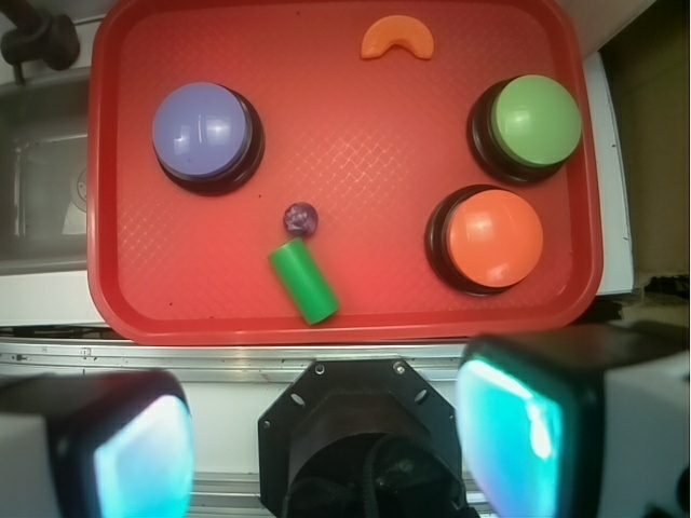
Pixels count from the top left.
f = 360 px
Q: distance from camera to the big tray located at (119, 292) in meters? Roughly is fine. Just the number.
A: 0.28
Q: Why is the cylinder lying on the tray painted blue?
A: It's green, not blue.
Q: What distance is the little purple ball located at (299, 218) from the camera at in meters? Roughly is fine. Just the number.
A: 0.26
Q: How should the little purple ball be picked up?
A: Close the fingers gently around both sides of it, since it could roll away if nudged.
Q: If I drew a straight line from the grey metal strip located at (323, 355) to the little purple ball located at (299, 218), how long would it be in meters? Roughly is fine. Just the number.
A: 0.11
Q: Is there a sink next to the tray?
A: Yes, part of a metal sink can be seen to the left of the tray.
